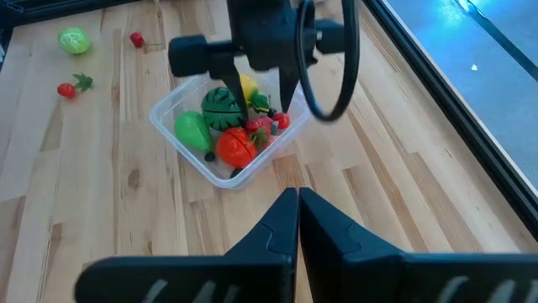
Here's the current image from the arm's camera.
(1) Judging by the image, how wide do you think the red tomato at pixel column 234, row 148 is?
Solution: 2.0 inches
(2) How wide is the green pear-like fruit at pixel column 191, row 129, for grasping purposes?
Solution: 1.8 inches
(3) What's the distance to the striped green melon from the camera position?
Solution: 14.5 inches
